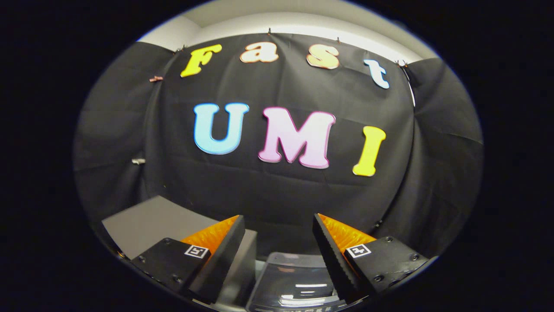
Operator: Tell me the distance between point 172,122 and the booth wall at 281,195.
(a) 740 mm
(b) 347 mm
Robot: (a) 740 mm
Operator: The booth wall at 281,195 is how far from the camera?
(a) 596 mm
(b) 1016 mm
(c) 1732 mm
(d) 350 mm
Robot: (a) 596 mm
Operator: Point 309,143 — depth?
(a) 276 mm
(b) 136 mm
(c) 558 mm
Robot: (c) 558 mm
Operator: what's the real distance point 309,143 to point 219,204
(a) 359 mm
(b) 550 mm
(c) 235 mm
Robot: (b) 550 mm
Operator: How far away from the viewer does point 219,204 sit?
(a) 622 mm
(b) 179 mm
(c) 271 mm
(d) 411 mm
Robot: (a) 622 mm
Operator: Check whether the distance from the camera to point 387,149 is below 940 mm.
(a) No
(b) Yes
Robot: (b) Yes
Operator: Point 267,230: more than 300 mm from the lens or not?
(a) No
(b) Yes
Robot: (b) Yes
